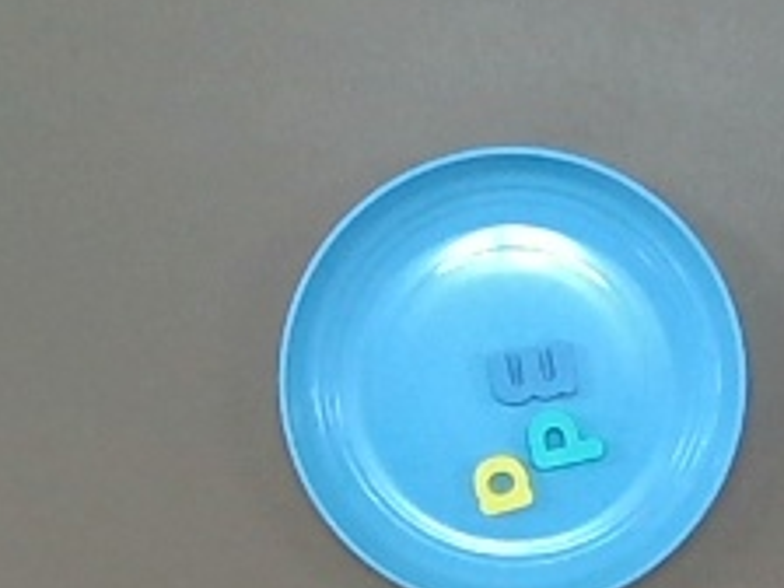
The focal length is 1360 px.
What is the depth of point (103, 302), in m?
0.61
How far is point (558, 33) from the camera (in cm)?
58.0
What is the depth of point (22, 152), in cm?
59.9
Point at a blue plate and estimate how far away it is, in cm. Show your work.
Location: (512, 344)
Opposite edges: (281, 381), (743, 381)
Size in the image = 743 - 281 = 462 px
Real size ≈ 19.6 cm
Depth = focal length * real size / size in the image = 1360 * 19.6 / 462 = 57.7 cm
